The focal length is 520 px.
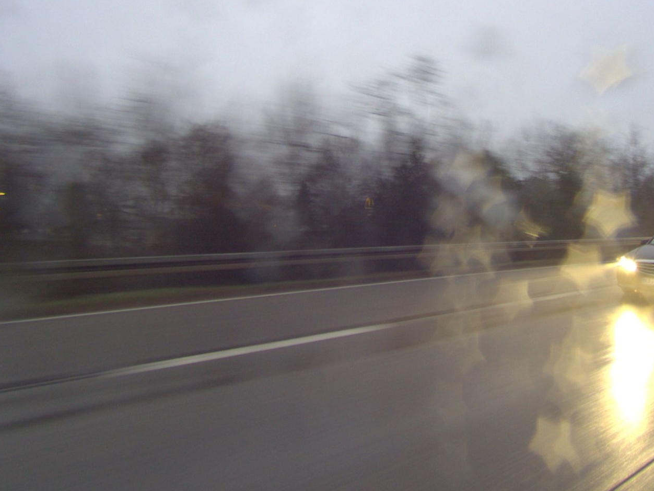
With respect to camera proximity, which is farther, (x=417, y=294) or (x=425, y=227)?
(x=425, y=227)

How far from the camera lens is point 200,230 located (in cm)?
1208

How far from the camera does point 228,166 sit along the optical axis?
535 inches

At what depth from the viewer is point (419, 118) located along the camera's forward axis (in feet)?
54.4

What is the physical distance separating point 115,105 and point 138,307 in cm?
612

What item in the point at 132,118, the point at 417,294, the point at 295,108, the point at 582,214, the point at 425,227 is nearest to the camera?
the point at 417,294

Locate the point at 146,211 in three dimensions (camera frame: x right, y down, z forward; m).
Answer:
(-4.03, -0.75, 12.02)

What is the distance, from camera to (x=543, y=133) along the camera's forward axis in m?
25.3

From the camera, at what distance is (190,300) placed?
30.2 feet

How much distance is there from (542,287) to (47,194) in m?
11.9

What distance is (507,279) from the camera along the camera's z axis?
12.0m

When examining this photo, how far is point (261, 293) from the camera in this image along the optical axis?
9939mm

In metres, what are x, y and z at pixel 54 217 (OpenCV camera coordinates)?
(-5.35, -0.55, 10.76)

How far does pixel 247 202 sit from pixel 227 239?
38.5 inches

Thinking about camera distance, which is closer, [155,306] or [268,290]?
[155,306]

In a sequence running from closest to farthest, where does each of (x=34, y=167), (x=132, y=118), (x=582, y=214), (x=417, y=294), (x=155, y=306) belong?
(x=155, y=306)
(x=417, y=294)
(x=34, y=167)
(x=132, y=118)
(x=582, y=214)

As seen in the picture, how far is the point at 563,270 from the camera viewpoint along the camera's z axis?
553 inches

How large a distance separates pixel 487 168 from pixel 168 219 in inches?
565

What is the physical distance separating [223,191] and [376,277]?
14.3 ft

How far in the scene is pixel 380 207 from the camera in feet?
59.7

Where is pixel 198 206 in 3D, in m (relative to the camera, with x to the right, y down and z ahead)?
(-2.96, -0.88, 12.37)

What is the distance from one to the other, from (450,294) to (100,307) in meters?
5.98

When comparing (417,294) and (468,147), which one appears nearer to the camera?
(417,294)
